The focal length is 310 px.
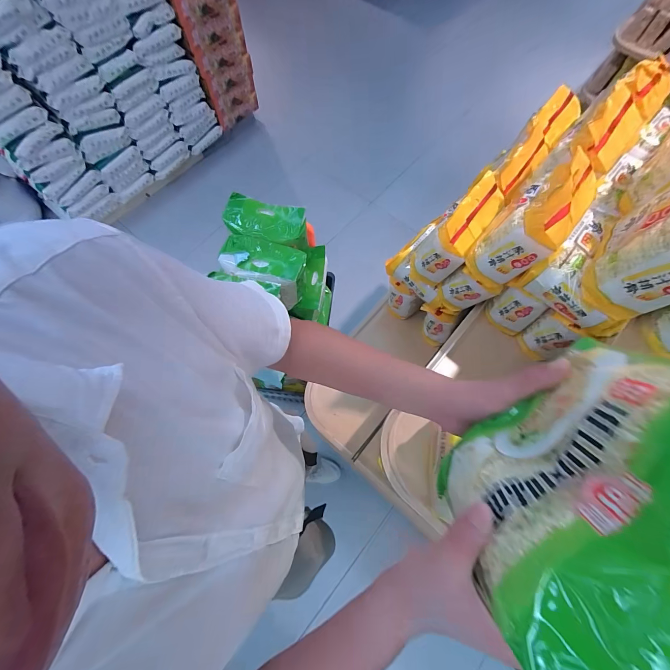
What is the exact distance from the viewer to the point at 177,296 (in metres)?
0.278

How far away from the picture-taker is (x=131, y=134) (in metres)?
1.569

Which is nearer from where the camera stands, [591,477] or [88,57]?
[591,477]

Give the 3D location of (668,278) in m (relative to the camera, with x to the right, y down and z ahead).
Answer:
(0.440, -0.075, 0.411)

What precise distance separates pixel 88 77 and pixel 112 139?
0.249 metres

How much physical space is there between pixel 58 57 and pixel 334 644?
1947mm

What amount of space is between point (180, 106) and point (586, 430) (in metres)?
2.195

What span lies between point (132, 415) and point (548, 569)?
26.8cm

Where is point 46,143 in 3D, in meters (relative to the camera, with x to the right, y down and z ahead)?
(-1.239, -0.821, 1.336)

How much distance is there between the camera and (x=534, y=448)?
0.248 meters

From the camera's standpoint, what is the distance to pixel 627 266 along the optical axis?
45.5 centimetres

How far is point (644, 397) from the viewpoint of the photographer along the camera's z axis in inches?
7.62

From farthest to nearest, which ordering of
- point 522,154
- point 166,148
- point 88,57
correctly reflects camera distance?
point 166,148, point 88,57, point 522,154

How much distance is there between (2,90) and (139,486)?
68.29 inches

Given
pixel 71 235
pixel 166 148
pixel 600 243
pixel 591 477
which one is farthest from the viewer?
pixel 166 148

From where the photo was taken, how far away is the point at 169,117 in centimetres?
167.6

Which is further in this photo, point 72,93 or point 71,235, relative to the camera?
point 72,93

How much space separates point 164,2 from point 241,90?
0.604 m

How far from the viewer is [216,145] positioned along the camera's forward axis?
2.075 meters

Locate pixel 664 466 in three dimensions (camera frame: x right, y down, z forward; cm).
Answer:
(17.3, 6.9, 16.4)

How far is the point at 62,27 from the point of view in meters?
1.152

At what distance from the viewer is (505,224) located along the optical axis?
562 millimetres

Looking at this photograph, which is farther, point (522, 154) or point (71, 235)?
point (522, 154)
